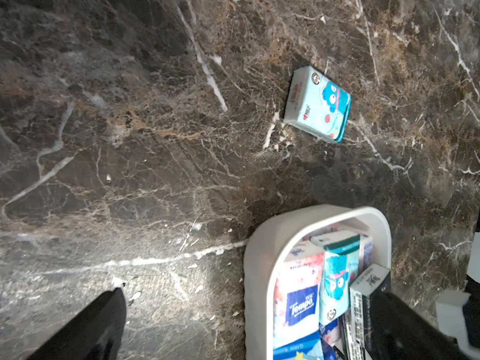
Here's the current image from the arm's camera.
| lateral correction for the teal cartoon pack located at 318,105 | Right |
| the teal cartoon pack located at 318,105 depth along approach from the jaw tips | 0.18 m |
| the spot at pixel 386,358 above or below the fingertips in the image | Below |
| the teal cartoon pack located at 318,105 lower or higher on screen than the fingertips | Higher |
